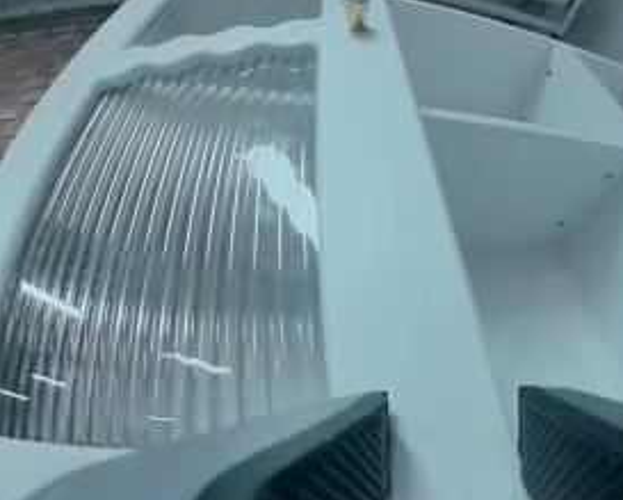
Operator: Need the farther of the spot at 505,281 and the spot at 418,361 from the camera.
Robot: spot at 505,281
Operator: Find a small knob. Give the pixel, then the depth in cm.
Robot: 357,12, 18.6 cm
